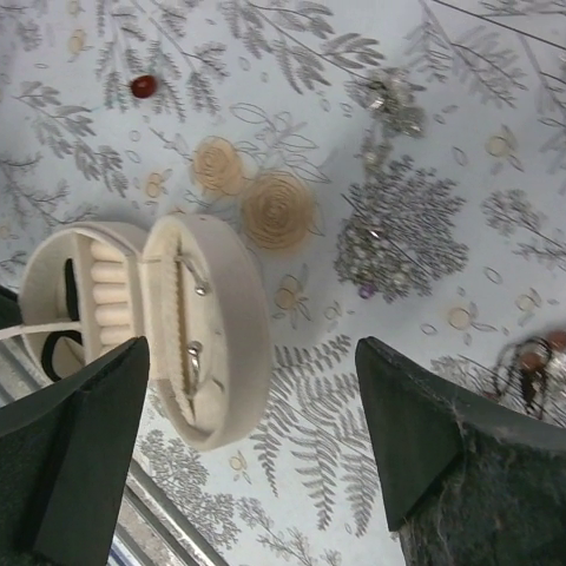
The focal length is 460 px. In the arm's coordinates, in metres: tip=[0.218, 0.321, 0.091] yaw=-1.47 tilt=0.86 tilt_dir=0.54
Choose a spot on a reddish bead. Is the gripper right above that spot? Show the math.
Reddish bead: at (145, 85)
Spot straight below the gripper: (332, 308)
Error right in the picture ~ -0.100 m
Error up in the picture ~ 0.115 m
Picture right, in the arm's axes = (cos(yaw), sin(yaw)) = (cos(-1.47), sin(-1.47)) = (0.101, -0.995)
Picture up, in the arm's axes = (-sin(yaw), cos(yaw)) = (0.995, 0.101)
Move = error right * picture right + error up * picture up = -0.100 * (0.101, -0.995) + 0.115 * (0.995, 0.101) = (0.104, 0.111) m
Goal = tip + move = (0.218, 0.321) + (0.104, 0.111) = (0.322, 0.432) m
Length of the move = sqrt(0.104**2 + 0.111**2) = 0.152 m
Lined up (within 0.02 m)? 0.152 >= 0.02, so no
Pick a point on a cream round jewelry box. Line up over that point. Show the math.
Cream round jewelry box: at (178, 285)
Spot straight below the gripper: (332, 308)
Error right in the picture ~ -0.056 m
Error up in the picture ~ 0.014 m
Picture right, in the arm's axes = (cos(yaw), sin(yaw)) = (cos(-1.47), sin(-1.47)) = (0.101, -0.995)
Picture up, in the arm's axes = (-sin(yaw), cos(yaw)) = (0.995, 0.101)
Move = error right * picture right + error up * picture up = -0.056 * (0.101, -0.995) + 0.014 * (0.995, 0.101) = (0.008, 0.057) m
Goal = tip + move = (0.218, 0.321) + (0.008, 0.057) = (0.226, 0.378) m
Length of the move = sqrt(0.008**2 + 0.057**2) = 0.058 m
Lined up to begin with (within 0.02 m)? 0.058 >= 0.02, so no
